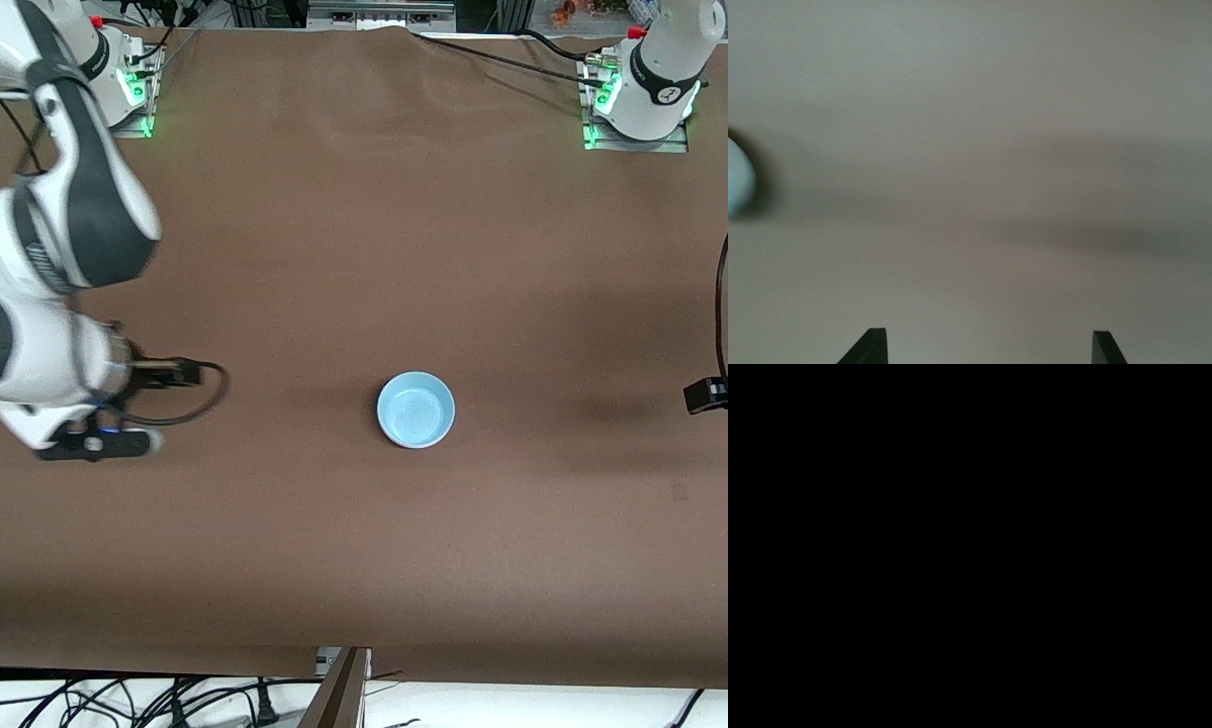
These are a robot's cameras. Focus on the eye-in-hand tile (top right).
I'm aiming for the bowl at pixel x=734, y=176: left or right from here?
Left.

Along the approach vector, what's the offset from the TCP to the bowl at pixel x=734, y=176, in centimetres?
23.1 centimetres.

